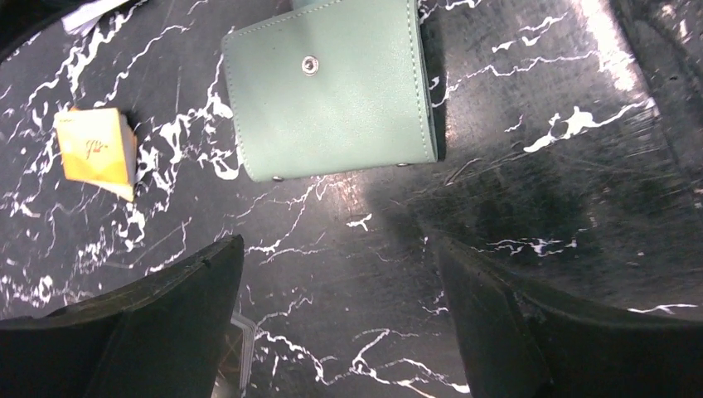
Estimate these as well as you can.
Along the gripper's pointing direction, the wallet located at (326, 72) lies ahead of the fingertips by 0.07 meters.
